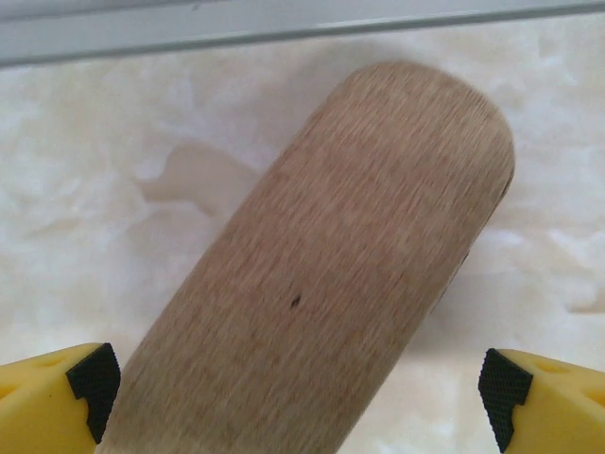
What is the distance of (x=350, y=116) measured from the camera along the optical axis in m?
0.108

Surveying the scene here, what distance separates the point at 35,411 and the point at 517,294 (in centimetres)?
13.7

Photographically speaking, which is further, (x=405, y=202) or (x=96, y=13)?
(x=96, y=13)

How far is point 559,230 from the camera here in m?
0.129

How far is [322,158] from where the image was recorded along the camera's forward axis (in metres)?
0.105

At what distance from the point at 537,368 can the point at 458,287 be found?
0.051 metres

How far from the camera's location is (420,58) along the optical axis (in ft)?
0.476

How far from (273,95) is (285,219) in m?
0.067

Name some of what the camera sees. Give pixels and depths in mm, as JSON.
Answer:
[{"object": "metal rail", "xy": [284, 24], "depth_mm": 152}]

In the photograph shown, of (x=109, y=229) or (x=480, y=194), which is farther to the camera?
(x=109, y=229)

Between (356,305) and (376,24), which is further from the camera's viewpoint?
(376,24)

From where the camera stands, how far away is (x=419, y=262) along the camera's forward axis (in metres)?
0.097

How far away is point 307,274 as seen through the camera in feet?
0.321

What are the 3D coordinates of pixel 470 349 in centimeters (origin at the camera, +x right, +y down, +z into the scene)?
(5.8, 4.0, 12.4)

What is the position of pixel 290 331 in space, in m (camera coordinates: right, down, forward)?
(-0.001, 0.026, 0.096)

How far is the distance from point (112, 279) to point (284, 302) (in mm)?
75

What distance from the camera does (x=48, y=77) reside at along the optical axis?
0.154m

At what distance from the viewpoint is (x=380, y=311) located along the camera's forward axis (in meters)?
0.096
